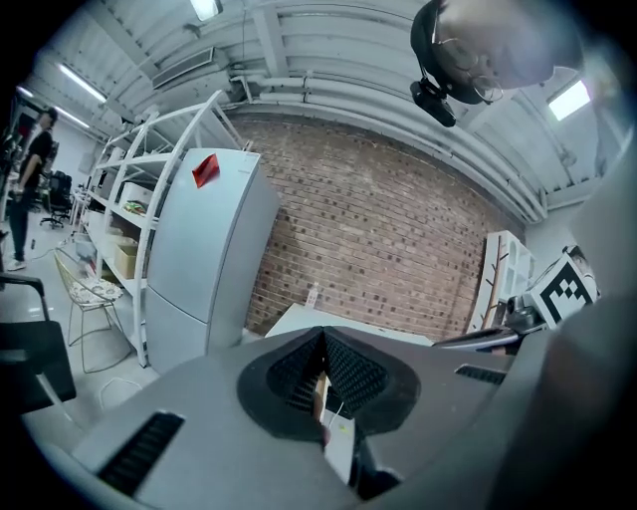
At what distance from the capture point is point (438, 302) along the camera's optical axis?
3.719 feet

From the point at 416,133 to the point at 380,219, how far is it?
1011 mm

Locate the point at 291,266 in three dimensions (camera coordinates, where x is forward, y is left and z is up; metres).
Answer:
(1.172, 0.225, -0.107)

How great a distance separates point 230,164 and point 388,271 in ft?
4.17

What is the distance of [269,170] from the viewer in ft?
4.02

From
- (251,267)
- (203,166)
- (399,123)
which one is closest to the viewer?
(203,166)

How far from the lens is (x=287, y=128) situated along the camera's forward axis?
1255 mm

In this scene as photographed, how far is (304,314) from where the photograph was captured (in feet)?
3.23

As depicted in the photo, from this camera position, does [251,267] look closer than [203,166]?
No

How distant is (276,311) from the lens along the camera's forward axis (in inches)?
45.33

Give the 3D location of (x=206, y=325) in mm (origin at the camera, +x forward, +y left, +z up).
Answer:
(573, 535, -343)

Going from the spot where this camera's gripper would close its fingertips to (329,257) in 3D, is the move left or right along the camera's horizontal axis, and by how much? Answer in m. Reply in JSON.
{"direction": "right", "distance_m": 0.073}

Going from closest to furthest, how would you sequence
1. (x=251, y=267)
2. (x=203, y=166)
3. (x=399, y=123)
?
(x=203, y=166)
(x=251, y=267)
(x=399, y=123)

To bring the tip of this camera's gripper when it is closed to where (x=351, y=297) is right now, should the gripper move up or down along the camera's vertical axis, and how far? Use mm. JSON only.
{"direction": "down", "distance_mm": 299}

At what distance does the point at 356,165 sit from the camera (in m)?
1.21

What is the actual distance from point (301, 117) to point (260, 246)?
1435 mm

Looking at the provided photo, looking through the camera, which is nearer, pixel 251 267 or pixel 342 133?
pixel 251 267

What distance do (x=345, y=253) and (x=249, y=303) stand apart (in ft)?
2.83

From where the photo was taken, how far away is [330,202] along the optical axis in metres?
1.20

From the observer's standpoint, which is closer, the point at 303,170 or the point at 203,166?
the point at 203,166

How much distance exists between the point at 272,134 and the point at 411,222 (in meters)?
1.58

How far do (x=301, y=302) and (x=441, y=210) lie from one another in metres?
1.54

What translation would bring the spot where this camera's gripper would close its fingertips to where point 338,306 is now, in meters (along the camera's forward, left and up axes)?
(1.039, -0.145, -0.371)

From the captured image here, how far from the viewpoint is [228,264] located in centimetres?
67.0

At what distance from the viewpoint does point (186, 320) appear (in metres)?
0.56

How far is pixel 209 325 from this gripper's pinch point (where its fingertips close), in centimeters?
79.6

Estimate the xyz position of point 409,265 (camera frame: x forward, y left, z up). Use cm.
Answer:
(115.7, -76.0, -10.6)
